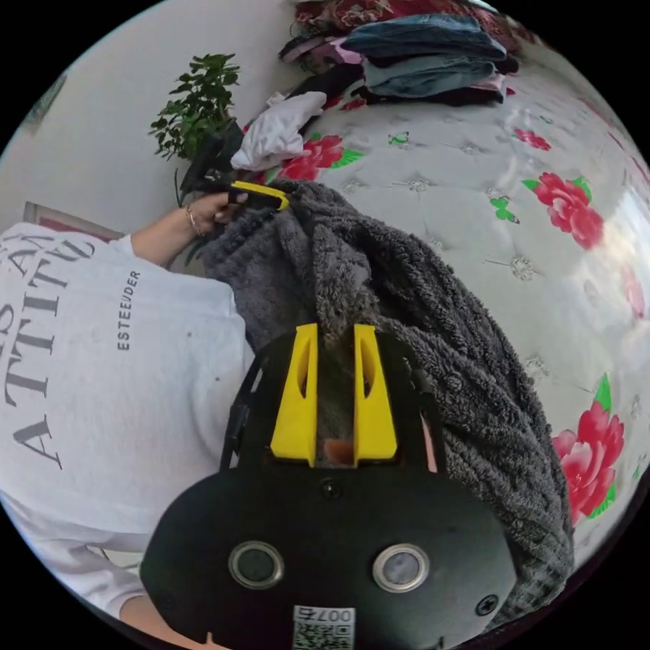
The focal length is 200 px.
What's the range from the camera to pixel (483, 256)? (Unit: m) Around 0.216 m.
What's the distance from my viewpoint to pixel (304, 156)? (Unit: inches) Around 18.8 in.
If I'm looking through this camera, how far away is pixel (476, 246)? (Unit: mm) Around 223 mm.
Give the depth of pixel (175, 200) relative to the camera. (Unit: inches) Around 35.6 in.
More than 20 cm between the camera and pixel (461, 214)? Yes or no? Yes.
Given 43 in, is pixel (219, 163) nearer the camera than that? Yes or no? Yes.
